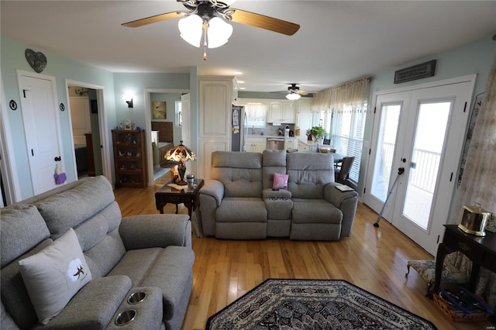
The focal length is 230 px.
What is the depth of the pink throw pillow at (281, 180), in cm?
334.2
